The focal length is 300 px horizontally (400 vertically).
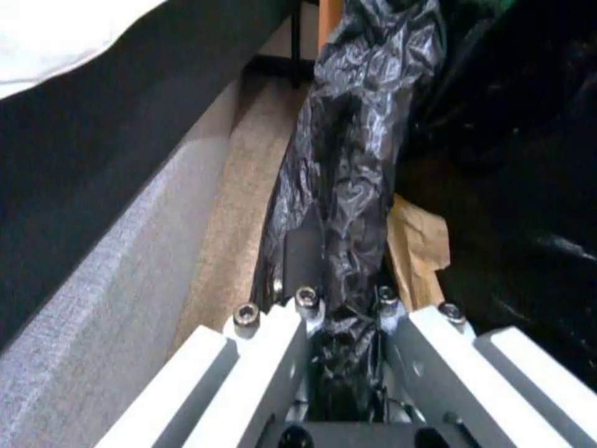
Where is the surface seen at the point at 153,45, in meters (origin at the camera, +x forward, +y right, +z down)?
(0.272, -0.130, -0.120)

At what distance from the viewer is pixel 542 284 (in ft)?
0.660

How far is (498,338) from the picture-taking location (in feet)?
0.264

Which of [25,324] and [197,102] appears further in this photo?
[197,102]

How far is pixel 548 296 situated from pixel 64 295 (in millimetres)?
346

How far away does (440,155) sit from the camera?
8.27 inches

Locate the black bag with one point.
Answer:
(354, 156)

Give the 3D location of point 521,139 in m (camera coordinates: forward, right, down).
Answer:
(0.182, 0.135, -0.038)

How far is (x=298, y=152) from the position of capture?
0.461 feet

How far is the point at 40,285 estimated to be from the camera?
8.42 inches

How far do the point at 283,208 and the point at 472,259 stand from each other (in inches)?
6.90

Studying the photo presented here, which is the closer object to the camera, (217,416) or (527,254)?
(217,416)

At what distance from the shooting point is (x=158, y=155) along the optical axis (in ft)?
1.066

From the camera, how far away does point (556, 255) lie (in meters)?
0.192

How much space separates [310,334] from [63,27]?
6.41 inches

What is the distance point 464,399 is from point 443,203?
0.186 metres

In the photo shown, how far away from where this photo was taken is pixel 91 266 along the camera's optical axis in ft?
0.827

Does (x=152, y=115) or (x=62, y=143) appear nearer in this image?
(x=62, y=143)
